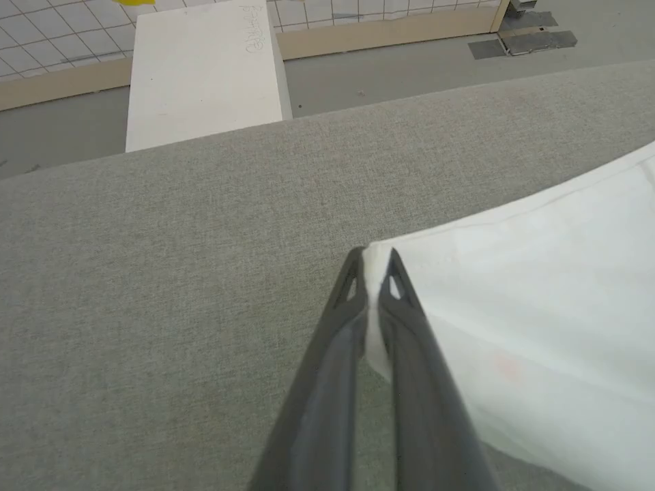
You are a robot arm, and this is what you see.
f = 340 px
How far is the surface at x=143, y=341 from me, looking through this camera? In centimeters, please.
From the viewpoint of this photo, the surface at x=143, y=341 is 16.7 cm away.
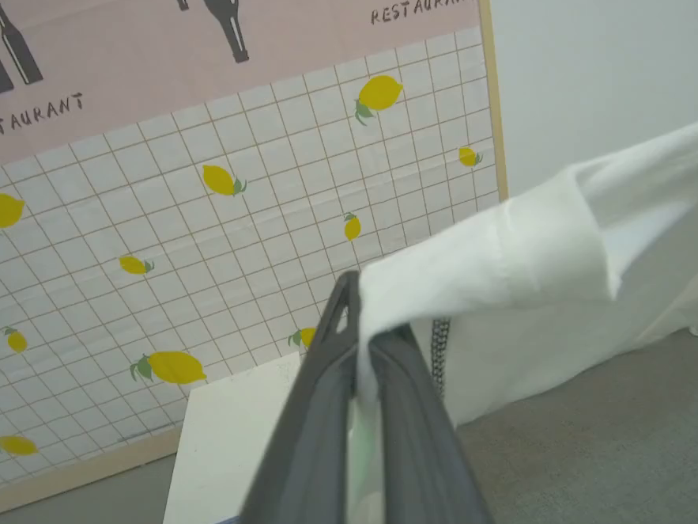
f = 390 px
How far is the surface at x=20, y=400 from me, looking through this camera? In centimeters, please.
From the viewpoint of this photo, the surface at x=20, y=400 is 68.3 cm away.
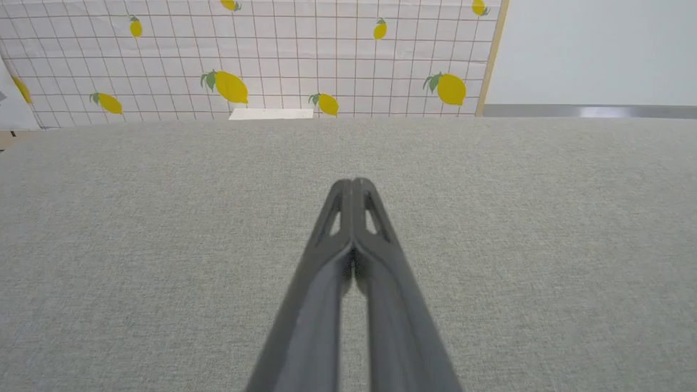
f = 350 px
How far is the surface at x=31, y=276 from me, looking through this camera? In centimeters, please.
From the viewpoint of this photo, the surface at x=31, y=276 is 24.2 cm away.
